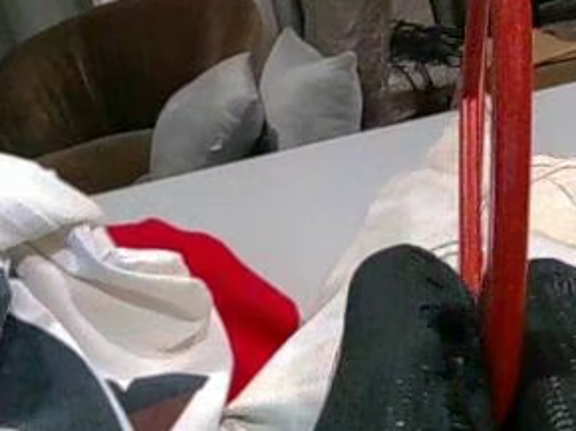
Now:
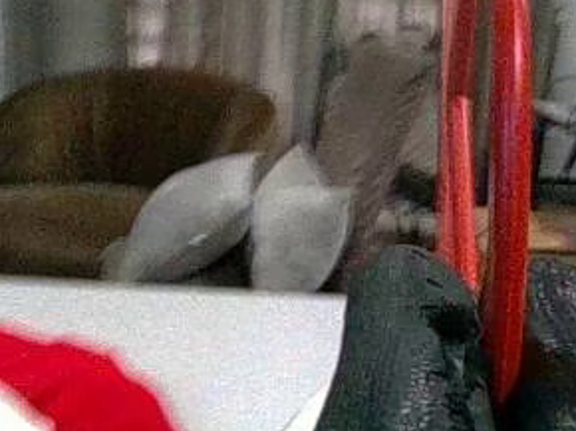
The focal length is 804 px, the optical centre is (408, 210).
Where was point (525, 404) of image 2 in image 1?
on the gripper
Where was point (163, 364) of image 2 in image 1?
[219, 229]
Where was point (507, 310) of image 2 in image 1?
on the gripper
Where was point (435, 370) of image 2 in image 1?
on the gripper
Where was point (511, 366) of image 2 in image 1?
on the gripper
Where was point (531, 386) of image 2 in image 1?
on the gripper
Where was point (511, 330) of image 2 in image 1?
on the gripper
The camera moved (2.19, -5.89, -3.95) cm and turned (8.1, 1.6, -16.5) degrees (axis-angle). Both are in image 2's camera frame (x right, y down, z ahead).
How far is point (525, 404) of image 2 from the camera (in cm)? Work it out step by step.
Match in image 1: it moves with the camera, so can't triangulate
Depth by eye ~ 6.8 cm
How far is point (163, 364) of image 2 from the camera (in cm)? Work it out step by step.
Match in image 1: (219, 229)
Lens distortion: small
With the camera's turn undone = (219, 229) rotated by (-8.1, -1.6, 16.5) degrees = (180, 284)
Shift in y = 284 - 364 = -80 px
Pixels from centre = 284 - 210 = 74 px
Depth = (focal length * move down - pixels from centre * move ahead) / shift = (804 * (-5.89) - 74 * (-3.95)) / (-80) = (-4735.56 - (-292.3)) / (-80) = -4443.26 / (-80) = 55.5 cm
